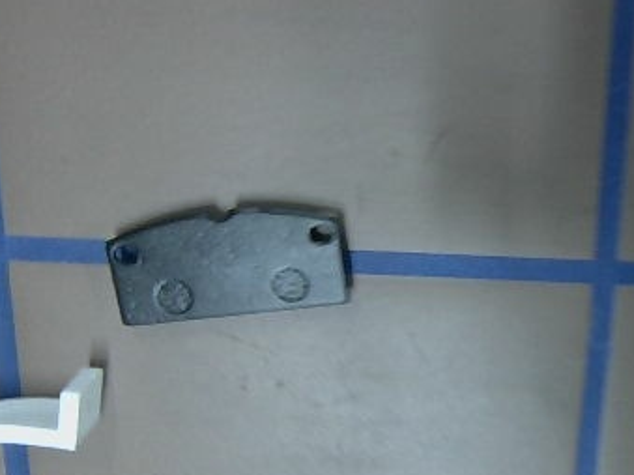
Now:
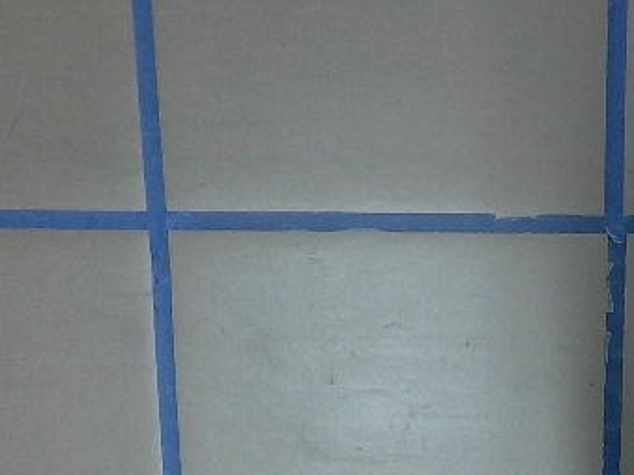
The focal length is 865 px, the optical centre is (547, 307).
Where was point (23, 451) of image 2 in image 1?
out of view
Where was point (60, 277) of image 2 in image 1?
[472, 335]
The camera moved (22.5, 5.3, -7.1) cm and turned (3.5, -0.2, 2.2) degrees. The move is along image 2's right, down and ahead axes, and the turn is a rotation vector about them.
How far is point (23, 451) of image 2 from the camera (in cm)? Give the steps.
Same point in image 1: out of view, so can't triangulate
Depth by eye ≈ 47.0 cm
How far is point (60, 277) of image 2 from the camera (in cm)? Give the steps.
Same point in image 1: (472, 335)
Lens distortion: small
Without the rotation = (472, 335) rotated by (-3.5, 0.2, -2.2) degrees = (477, 391)
Shift in x = 477 − 60 = 417 px
Pixels from centre = 477 − 547 = -70 px
Depth = (focal length × move right − pixels from centre × move ahead) ÷ shift = (865 × 22.5 − (-70) × (-7.1)) ÷ 417 = (19462.5 − 497) ÷ 417 = 18965.5 ÷ 417 = 45.5 cm
